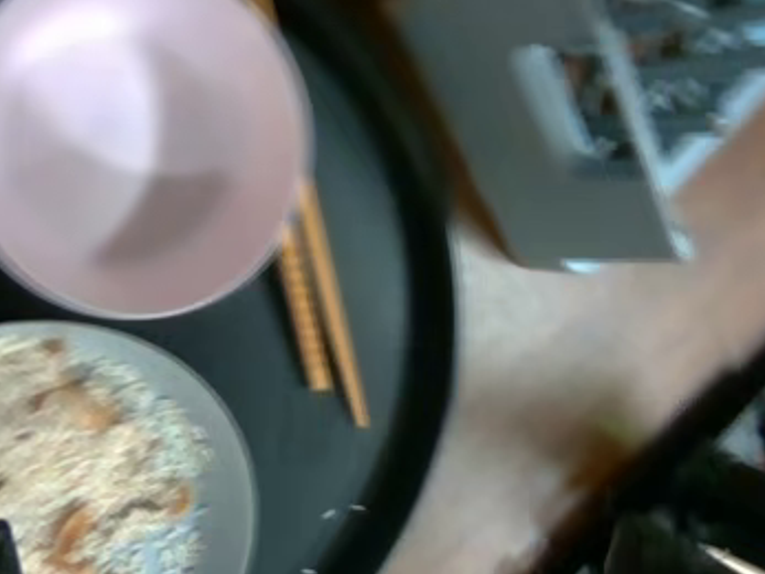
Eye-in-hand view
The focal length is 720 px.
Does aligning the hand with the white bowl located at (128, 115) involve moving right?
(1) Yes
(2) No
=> 2
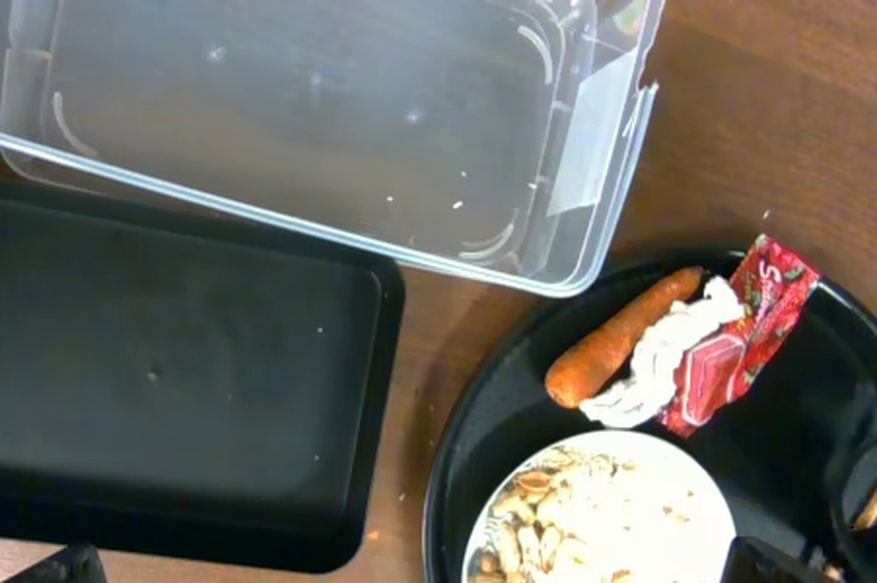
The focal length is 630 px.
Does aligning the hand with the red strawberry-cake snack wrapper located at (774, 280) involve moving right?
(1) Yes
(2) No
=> 1
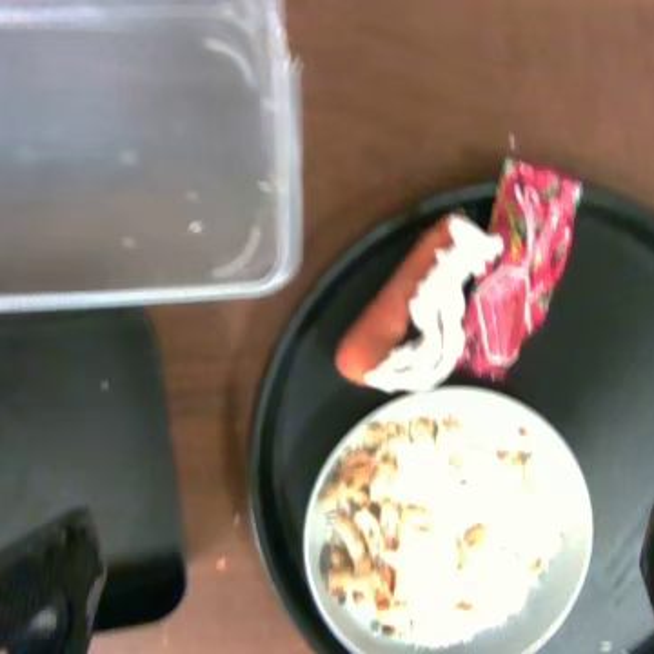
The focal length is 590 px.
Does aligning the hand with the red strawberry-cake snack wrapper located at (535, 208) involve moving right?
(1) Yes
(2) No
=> 1
